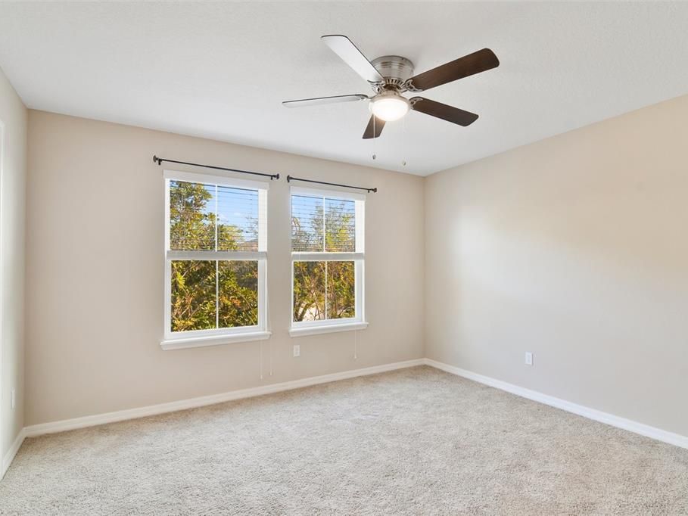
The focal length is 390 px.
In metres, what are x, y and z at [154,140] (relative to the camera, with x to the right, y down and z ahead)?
(-1.68, -1.05, 3.57)

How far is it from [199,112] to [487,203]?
3.01 meters

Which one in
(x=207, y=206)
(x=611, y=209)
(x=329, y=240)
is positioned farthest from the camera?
(x=329, y=240)

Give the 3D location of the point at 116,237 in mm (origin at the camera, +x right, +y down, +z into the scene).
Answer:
(-1922, -170, 3414)

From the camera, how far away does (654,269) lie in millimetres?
2864

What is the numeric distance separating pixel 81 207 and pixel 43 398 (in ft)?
4.98

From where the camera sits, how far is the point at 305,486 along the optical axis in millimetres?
2319

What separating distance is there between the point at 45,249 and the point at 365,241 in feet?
9.94

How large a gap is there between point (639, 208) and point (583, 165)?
607 millimetres

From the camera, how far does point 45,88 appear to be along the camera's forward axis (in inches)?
109

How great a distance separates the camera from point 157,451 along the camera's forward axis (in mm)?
2799

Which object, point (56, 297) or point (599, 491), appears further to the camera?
point (56, 297)

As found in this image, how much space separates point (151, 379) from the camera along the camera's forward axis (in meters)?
3.51

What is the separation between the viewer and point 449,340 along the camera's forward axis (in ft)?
15.7

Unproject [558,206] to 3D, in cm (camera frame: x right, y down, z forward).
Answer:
(200, -48, 356)

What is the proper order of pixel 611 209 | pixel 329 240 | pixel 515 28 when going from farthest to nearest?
pixel 329 240, pixel 611 209, pixel 515 28

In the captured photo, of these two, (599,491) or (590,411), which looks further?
(590,411)

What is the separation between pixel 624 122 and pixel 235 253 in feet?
11.7

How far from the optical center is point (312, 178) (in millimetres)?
4371

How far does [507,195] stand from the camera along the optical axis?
404cm

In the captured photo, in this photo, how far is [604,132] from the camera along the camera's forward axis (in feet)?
10.4

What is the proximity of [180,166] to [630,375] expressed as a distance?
4203mm

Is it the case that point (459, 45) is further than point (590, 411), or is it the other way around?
point (590, 411)
